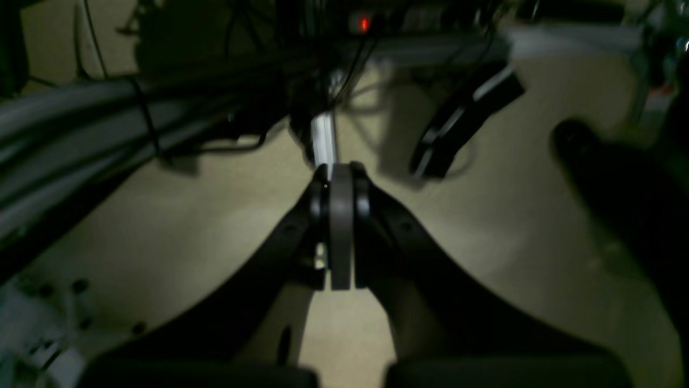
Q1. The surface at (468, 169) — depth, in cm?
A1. The depth is 71.4 cm.

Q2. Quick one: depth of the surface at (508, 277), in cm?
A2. Somewhere near 78.4 cm.

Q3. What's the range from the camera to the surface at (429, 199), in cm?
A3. 74.7 cm from the camera.

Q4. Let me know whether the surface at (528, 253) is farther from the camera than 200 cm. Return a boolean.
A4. false

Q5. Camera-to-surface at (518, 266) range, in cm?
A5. Its depth is about 77.2 cm.

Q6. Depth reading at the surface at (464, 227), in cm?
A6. About 75.6 cm from the camera.

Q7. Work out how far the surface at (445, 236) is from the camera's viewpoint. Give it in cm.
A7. I'd estimate 76.9 cm.

